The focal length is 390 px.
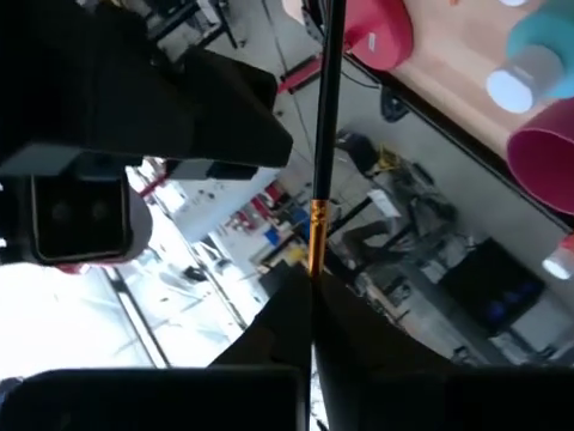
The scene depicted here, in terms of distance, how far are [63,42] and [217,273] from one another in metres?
3.848

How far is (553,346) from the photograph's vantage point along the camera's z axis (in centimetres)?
297.7

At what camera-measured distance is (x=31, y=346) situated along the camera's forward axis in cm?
294.1

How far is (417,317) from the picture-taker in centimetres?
302.0

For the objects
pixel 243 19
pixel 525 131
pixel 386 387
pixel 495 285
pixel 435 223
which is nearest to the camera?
pixel 386 387

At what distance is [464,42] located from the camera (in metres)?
0.439

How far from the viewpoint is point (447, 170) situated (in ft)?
8.408

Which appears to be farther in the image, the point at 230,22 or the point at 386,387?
the point at 230,22

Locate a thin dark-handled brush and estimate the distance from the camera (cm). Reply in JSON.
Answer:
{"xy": [322, 144], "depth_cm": 9.1}

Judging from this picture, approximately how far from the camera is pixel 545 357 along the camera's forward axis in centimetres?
282.5

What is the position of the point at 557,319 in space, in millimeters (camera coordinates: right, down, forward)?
(1835, 702, 2654)

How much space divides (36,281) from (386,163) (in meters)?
3.080

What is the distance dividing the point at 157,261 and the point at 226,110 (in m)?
3.899

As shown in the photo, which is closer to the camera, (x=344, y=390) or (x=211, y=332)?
(x=344, y=390)

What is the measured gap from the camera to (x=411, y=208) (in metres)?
3.172

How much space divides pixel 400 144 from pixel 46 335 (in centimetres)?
314.4

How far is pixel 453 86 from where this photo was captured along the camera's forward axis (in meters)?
0.509

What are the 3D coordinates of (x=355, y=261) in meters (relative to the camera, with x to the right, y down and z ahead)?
(0.596, 0.402, 3.398)
